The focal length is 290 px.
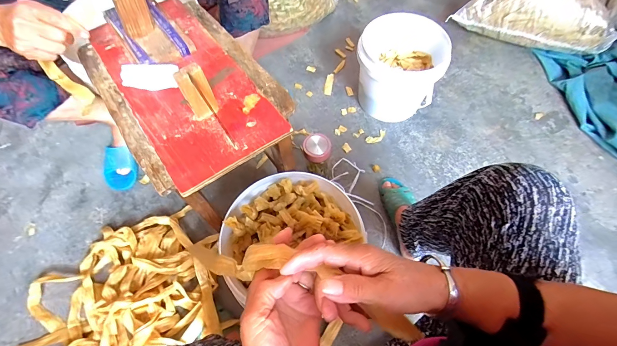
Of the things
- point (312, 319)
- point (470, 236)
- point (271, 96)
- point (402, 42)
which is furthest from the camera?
point (402, 42)

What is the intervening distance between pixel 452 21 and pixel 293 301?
115.7 cm

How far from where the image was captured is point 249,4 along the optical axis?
722mm

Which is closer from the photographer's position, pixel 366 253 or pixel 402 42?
pixel 366 253

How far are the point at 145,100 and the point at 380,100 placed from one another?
65.4 centimetres

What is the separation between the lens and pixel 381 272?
0.830 feet

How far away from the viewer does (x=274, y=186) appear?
1.965 feet

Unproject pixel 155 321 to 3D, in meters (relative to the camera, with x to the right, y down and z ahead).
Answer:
(-0.336, 0.327, 0.647)

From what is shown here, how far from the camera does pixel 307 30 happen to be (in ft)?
3.682

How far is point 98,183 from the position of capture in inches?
34.10

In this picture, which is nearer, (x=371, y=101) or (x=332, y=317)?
(x=332, y=317)

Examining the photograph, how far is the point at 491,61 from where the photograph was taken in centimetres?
102.6

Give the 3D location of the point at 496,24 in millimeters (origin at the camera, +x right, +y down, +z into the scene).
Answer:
(659, -521, 1001)

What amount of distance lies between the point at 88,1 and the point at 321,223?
69.5cm

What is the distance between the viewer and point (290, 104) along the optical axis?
437 millimetres

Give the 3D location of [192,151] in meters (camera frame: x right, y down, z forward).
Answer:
(-0.153, -0.028, 0.389)

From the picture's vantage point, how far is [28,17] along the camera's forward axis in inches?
16.35

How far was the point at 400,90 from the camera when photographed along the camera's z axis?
2.837 feet

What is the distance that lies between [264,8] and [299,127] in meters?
0.350

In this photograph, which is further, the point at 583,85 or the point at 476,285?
the point at 583,85

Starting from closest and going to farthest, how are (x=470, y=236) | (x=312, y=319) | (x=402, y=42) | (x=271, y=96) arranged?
(x=312, y=319) < (x=470, y=236) < (x=271, y=96) < (x=402, y=42)

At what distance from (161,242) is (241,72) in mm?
520

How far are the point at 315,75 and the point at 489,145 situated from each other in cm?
61.4
